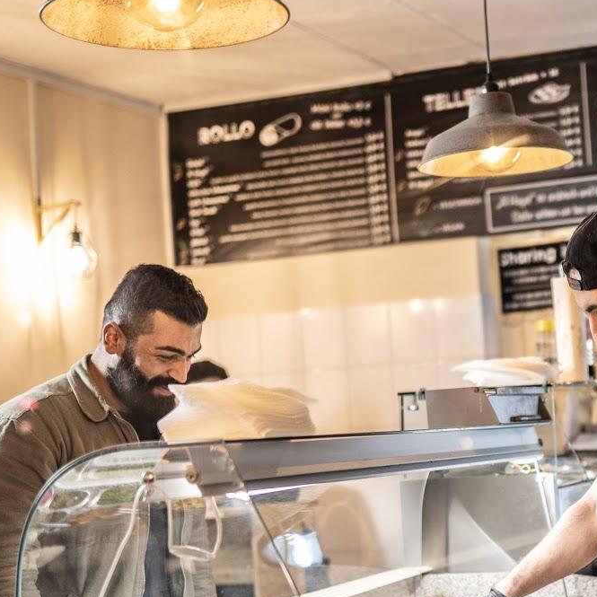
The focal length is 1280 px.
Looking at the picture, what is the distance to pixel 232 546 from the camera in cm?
227

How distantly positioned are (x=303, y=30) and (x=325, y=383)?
6.20ft

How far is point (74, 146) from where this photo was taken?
6.50m

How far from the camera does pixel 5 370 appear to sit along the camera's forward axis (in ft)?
19.4

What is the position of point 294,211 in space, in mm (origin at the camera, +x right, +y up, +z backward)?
(-23, 456, -6750)

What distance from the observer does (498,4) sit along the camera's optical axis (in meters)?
5.60

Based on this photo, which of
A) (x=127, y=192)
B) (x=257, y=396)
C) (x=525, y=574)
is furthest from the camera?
(x=127, y=192)

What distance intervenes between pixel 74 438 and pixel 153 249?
389 centimetres

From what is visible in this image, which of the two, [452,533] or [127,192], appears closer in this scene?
[452,533]

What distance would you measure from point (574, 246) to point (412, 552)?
94 centimetres

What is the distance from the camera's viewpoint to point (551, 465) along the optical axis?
147 inches

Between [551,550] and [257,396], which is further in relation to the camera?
[551,550]

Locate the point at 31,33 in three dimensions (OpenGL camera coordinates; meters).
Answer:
(-1.16, 1.15, -5.64)

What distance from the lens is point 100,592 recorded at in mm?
2290

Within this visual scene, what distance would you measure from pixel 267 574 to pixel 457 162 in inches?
67.2

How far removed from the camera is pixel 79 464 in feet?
7.33

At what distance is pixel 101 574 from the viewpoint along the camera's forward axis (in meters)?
2.29

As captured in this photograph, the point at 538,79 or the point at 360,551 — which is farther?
the point at 538,79

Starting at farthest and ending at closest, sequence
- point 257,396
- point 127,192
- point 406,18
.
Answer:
point 127,192, point 406,18, point 257,396

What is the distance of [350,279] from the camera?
21.9ft

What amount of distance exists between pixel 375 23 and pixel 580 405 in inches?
83.9

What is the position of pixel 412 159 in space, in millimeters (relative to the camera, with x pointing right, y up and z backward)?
(576, 701, -6504)

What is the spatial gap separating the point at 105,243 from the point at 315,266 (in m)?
1.10
